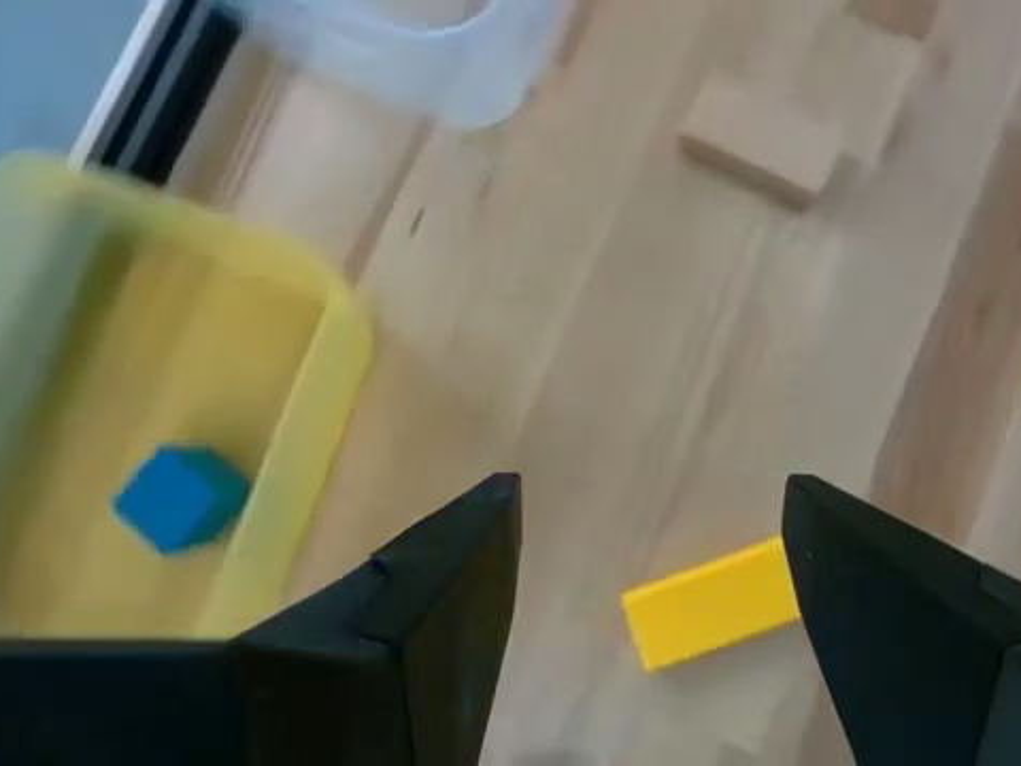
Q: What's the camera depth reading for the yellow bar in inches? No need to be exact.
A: It's roughly 10 in from the lens.
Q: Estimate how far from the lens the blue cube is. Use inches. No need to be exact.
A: Around 10 in.
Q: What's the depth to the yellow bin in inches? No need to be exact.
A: 11 in or so.
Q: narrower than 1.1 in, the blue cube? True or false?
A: False
